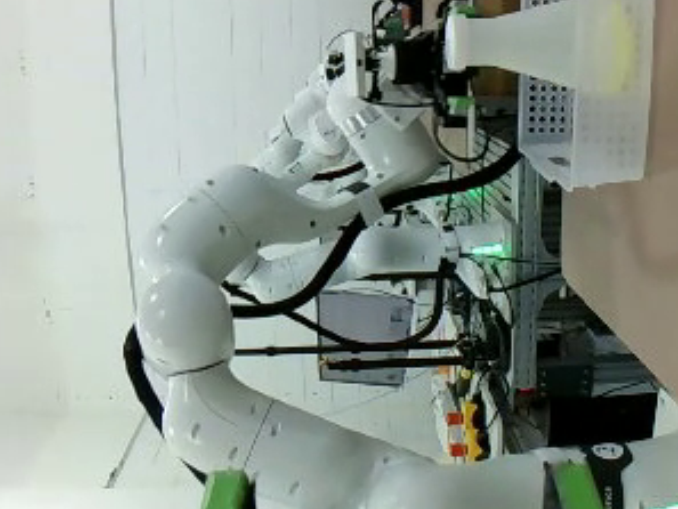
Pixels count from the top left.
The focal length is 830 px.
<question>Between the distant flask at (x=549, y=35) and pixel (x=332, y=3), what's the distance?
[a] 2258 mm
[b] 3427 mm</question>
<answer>[b] 3427 mm</answer>
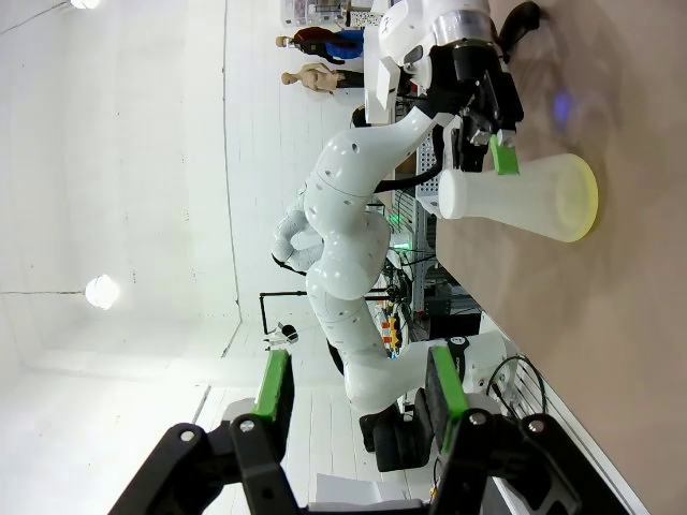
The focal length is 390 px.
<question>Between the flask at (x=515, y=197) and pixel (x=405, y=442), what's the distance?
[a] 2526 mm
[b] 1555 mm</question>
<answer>[a] 2526 mm</answer>
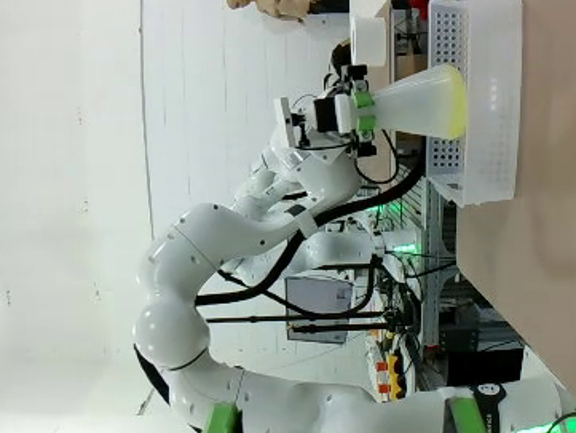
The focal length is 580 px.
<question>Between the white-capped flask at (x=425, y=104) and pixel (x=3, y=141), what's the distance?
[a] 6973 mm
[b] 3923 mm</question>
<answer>[b] 3923 mm</answer>
